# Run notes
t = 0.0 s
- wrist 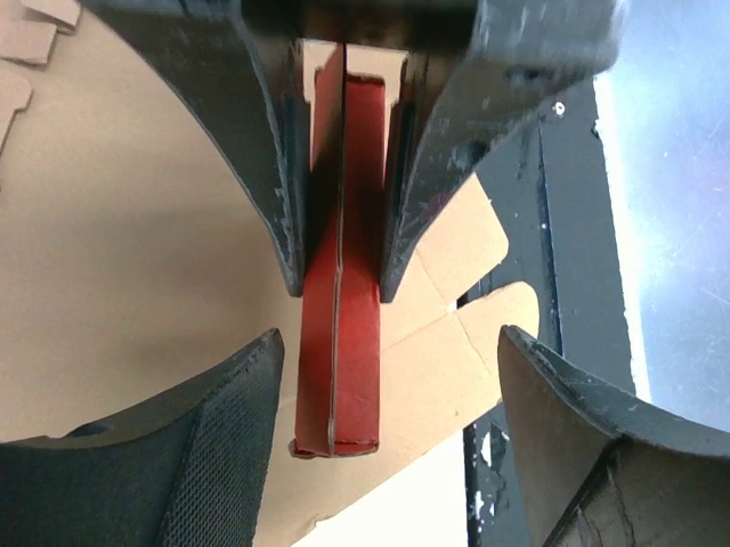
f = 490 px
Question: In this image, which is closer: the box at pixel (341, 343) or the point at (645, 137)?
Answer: That's the box at pixel (341, 343).

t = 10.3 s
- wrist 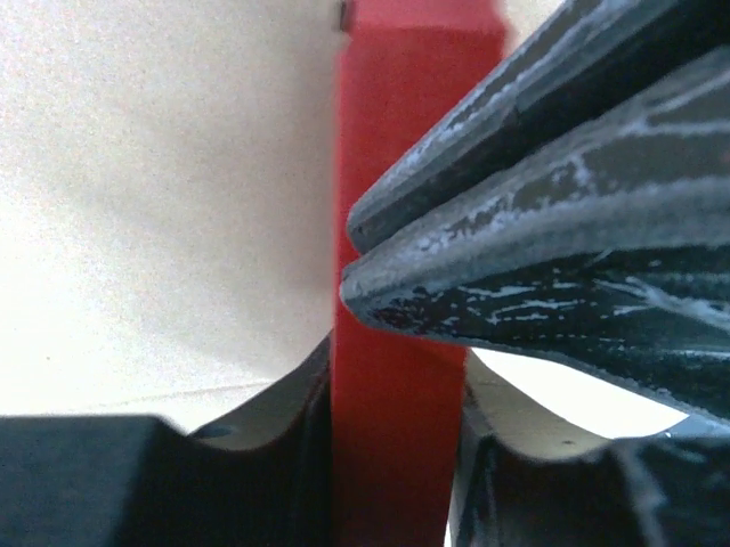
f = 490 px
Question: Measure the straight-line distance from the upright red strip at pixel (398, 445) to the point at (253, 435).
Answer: It comes to 0.029 meters.

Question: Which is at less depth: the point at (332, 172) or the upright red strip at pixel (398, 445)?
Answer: Looks like the upright red strip at pixel (398, 445).

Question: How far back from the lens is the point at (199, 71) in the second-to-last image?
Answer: 0.084 meters, roughly.

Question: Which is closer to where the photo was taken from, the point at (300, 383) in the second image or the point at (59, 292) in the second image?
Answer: That would be the point at (300, 383) in the second image.

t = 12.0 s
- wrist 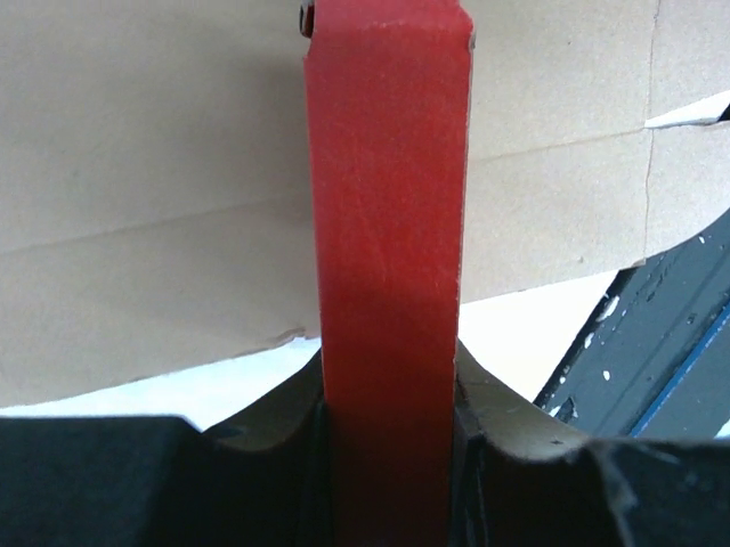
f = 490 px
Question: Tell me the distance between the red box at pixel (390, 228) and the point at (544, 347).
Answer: approx 0.177 meters

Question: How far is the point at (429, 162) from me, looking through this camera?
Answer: Roughly 0.071 meters.

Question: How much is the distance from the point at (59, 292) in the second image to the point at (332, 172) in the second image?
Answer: That's roughly 0.095 meters.

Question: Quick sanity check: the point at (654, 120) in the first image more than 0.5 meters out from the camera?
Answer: no

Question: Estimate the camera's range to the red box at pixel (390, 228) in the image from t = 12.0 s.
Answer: It's 0.075 meters away.

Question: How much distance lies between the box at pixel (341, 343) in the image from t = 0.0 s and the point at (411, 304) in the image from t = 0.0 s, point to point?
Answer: Estimated: 0.141 meters.

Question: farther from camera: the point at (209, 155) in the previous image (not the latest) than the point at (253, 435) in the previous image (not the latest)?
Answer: yes

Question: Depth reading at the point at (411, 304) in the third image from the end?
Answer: It's about 0.282 meters away.

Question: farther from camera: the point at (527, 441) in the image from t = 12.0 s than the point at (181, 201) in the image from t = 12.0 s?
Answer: no

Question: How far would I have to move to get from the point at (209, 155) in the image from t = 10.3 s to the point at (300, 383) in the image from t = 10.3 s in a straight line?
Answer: It's about 0.084 meters.

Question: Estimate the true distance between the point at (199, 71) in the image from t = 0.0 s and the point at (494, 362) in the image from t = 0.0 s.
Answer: Roughly 0.244 meters in a straight line.

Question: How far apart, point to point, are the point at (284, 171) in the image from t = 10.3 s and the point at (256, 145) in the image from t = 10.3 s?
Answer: I get 0.011 meters.

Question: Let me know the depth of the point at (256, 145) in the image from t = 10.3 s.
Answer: Estimated at 0.151 meters.

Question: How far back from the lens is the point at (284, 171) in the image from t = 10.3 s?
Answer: Roughly 0.155 meters from the viewpoint.

